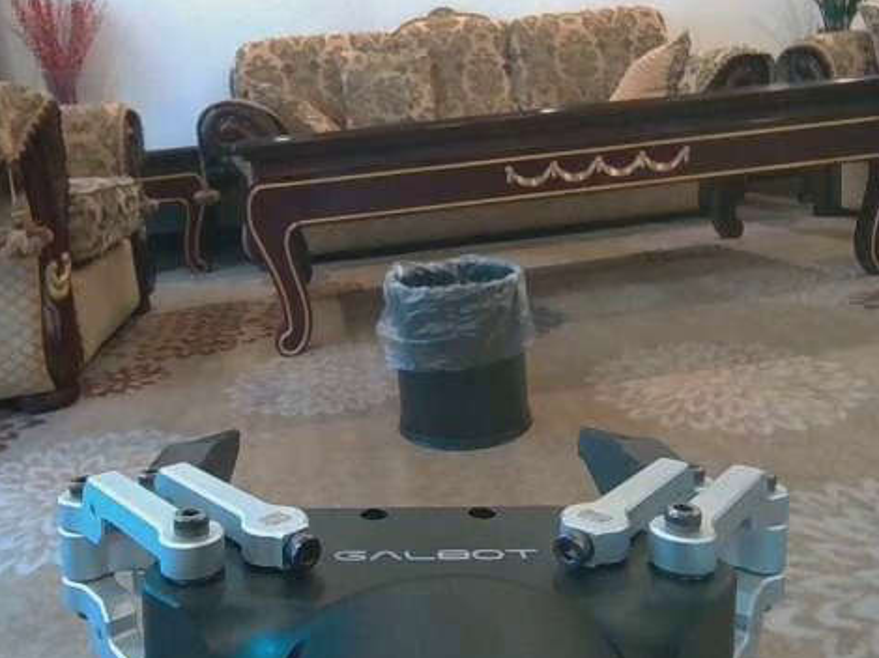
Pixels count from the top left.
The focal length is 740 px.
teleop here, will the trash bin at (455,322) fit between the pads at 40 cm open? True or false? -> True.
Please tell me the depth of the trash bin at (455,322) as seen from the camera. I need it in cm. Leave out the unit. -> 112.9
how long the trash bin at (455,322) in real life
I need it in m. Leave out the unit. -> 0.333
